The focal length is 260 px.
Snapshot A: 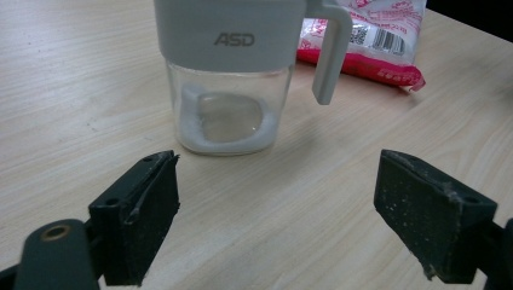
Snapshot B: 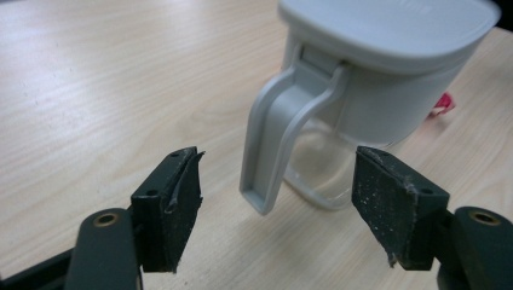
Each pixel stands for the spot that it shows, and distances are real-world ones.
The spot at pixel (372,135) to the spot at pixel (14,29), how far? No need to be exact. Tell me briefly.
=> Roughly 385 millimeters.
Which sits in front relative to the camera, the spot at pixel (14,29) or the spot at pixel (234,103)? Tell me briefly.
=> Going with the spot at pixel (234,103).
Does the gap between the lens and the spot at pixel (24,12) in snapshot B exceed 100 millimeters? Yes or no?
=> Yes
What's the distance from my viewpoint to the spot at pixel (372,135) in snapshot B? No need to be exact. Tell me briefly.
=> About 113 millimeters.
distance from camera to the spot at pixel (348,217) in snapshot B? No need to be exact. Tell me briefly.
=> Estimated at 168 millimeters.
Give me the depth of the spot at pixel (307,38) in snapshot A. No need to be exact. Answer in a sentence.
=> The camera is 249 millimeters from the spot at pixel (307,38) in snapshot A.
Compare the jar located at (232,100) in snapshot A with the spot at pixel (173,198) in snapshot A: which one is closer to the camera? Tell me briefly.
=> The spot at pixel (173,198) in snapshot A is closer.
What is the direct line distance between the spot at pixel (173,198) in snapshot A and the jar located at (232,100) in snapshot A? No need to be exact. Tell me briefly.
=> It's about 77 millimeters.
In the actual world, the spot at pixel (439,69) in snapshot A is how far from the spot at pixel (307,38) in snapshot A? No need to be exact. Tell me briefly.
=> The distance is about 177 millimeters.
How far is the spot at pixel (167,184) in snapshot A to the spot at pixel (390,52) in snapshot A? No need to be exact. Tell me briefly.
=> Looks like 230 millimeters.
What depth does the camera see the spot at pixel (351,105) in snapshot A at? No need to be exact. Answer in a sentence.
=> The spot at pixel (351,105) in snapshot A sits about 236 millimeters away.
